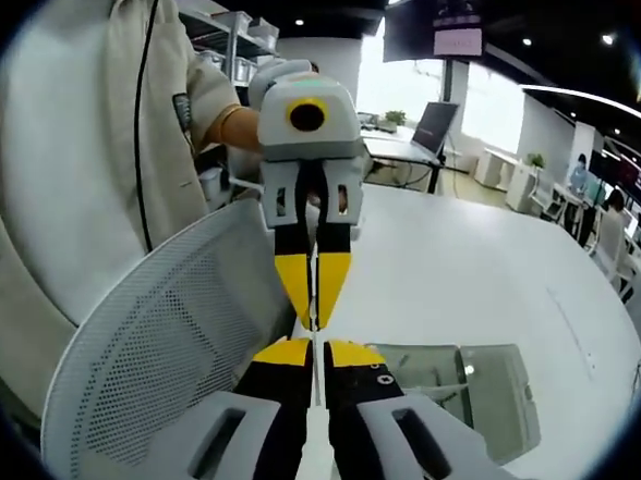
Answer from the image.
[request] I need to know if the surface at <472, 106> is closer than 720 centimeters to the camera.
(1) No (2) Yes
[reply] 2
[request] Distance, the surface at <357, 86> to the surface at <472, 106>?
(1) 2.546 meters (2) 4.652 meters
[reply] 1
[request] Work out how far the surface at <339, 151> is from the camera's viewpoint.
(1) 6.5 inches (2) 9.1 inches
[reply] 1
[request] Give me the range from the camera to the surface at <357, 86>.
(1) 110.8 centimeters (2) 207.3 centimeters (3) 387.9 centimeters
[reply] 3
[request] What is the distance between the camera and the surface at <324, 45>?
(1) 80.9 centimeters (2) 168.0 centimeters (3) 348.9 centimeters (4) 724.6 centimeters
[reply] 3
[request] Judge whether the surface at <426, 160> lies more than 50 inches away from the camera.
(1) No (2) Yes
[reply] 1
